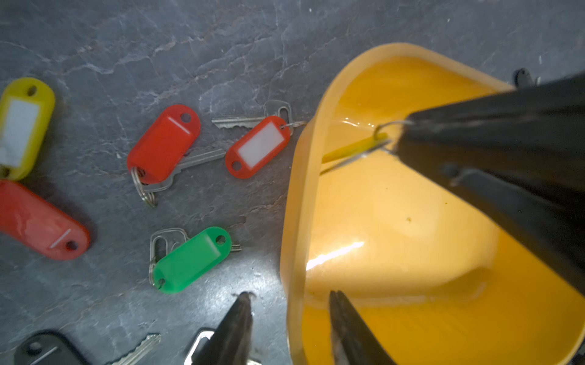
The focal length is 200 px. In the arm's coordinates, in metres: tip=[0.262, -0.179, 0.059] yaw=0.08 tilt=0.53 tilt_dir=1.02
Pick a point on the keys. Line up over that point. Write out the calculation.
Keys: at (192, 259)
Spot straight below the gripper: (290, 299)
Error right in the picture ≈ -0.047 m
Error up in the picture ≈ 0.006 m
Picture right, in the arm's axes = (cos(yaw), sin(yaw)) = (cos(0.08), sin(0.08)) = (0.997, 0.080)
Picture up, in the arm's axes = (-sin(yaw), cos(yaw)) = (-0.080, 0.997)
Move = error right · picture right + error up · picture up = -0.047 · (0.997, 0.080) + 0.006 · (-0.080, 0.997) = (-0.047, 0.002) m
Goal = tip + move = (0.262, -0.179) + (-0.047, 0.002) = (0.215, -0.177) m
Distance to move = √((-0.047)² + 0.002²) = 0.047 m
Already lined up (within 0.02 m)? 0.047 ≥ 0.02, so no
